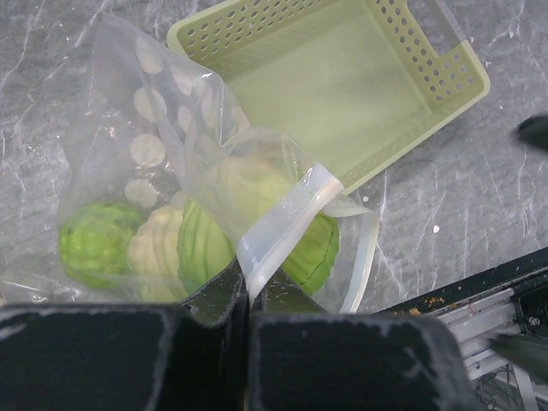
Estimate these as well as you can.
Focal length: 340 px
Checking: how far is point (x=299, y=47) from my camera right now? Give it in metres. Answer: That's 0.408 metres.
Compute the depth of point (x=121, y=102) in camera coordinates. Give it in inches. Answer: 13.7 inches, roughly.
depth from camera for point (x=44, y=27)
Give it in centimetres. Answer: Roughly 33.8 centimetres from the viewpoint.
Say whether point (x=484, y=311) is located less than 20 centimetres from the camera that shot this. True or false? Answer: false
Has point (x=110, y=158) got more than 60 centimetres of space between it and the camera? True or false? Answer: false
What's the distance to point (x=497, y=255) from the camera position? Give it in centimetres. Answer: Its depth is about 45.1 centimetres.
